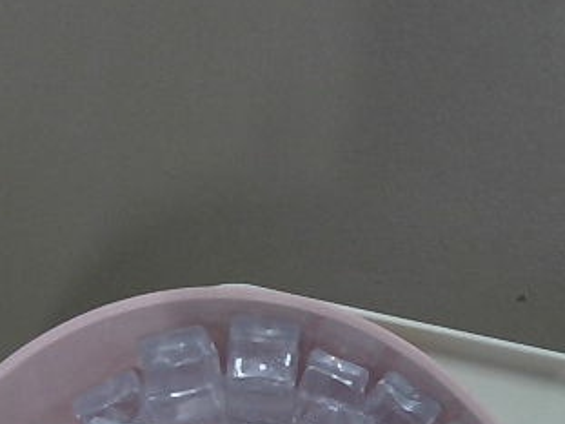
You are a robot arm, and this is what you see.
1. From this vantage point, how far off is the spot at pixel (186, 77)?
36.4 cm or so.
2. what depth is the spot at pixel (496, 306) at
It's about 31.0 cm away.
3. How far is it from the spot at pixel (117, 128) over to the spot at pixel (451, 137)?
I get 14.0 cm.
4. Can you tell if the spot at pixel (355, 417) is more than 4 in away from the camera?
Yes.
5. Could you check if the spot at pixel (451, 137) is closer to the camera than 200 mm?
No.
